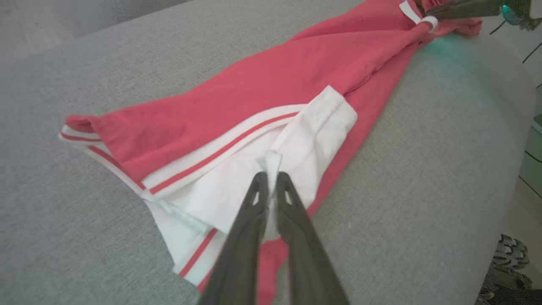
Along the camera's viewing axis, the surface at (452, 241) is 0.179 m out.
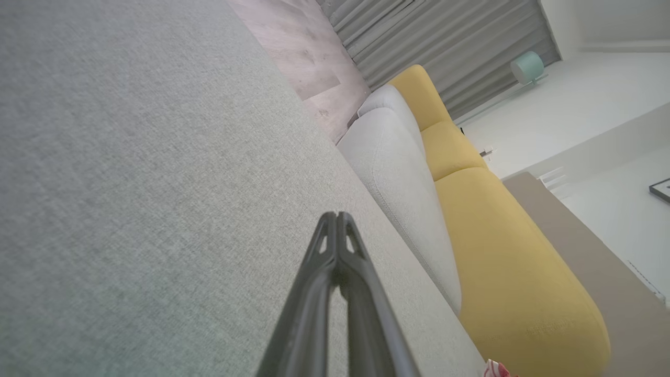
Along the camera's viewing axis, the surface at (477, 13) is 2.847 m out.
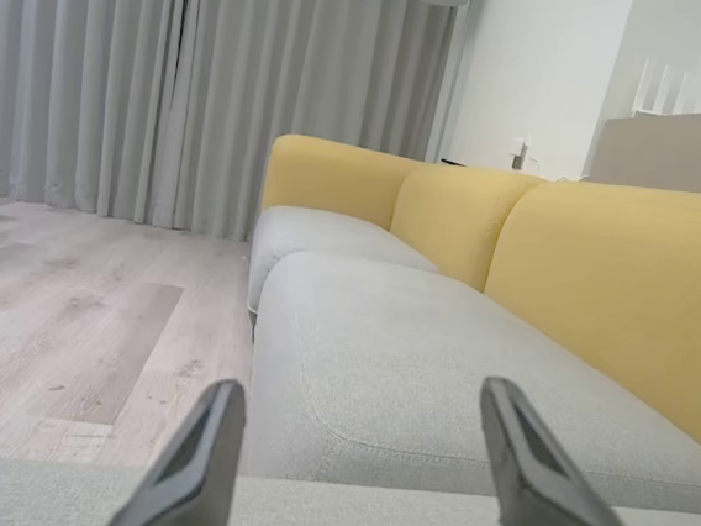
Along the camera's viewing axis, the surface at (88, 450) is 1.061 m out.
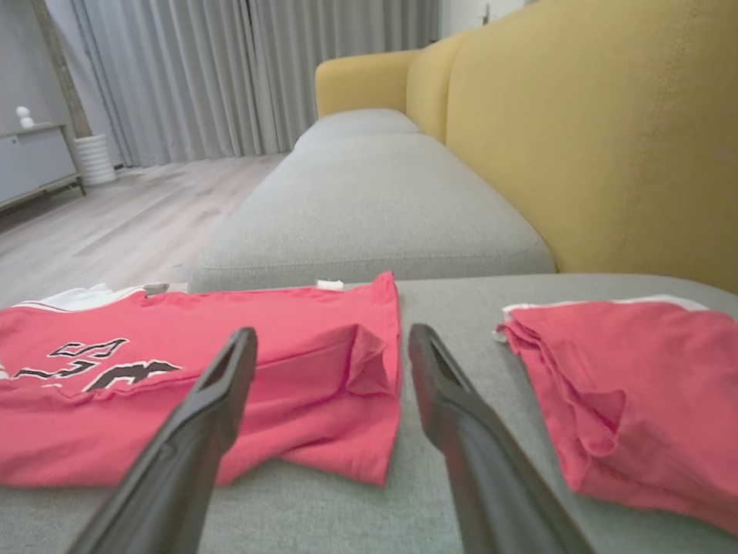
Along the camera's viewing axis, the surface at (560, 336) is 0.221 m out.
